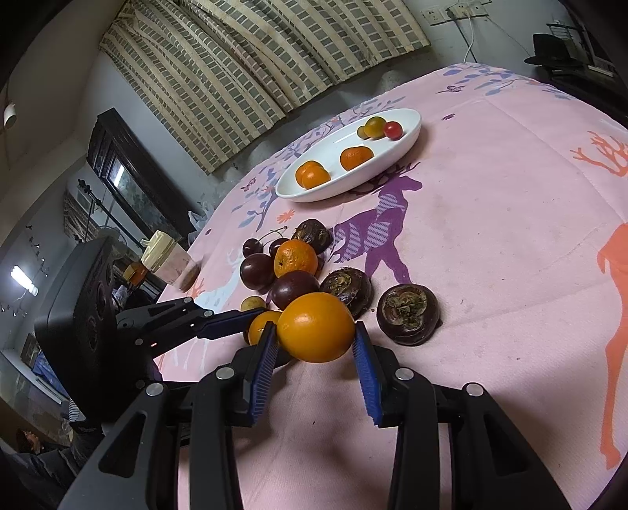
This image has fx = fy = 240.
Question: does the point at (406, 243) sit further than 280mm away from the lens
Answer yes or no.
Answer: No

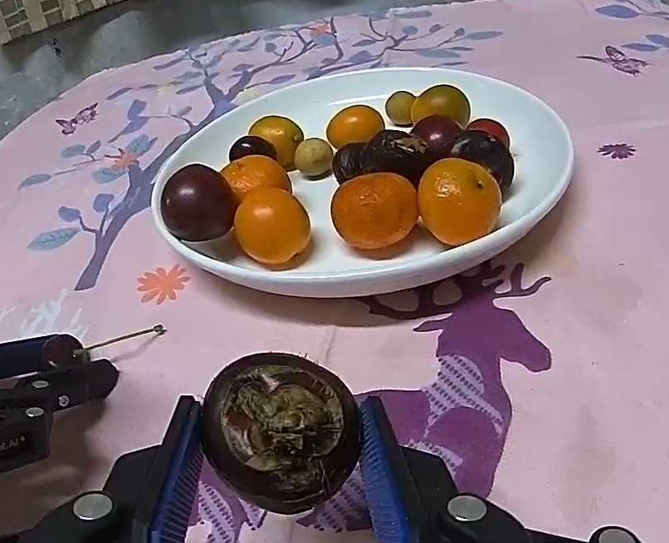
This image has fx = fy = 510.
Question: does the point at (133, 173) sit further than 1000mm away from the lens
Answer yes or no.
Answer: No

